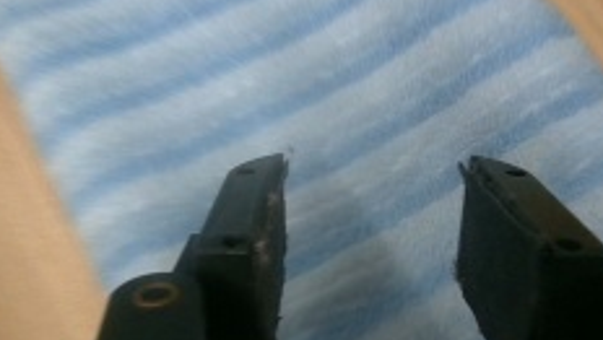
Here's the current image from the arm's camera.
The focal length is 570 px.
1. What is the distance between the camera and the point at (422, 247)?
152 mm.
2. cloth visible?
Yes.
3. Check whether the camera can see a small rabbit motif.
No.
